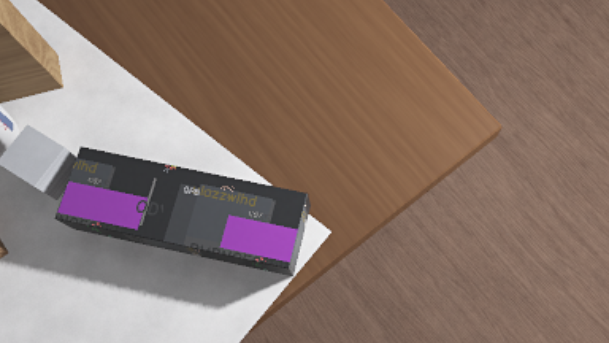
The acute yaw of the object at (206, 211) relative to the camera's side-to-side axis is 14°.
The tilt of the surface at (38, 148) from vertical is 90°.
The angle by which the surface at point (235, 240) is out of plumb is 90°.
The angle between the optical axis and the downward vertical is 20°.
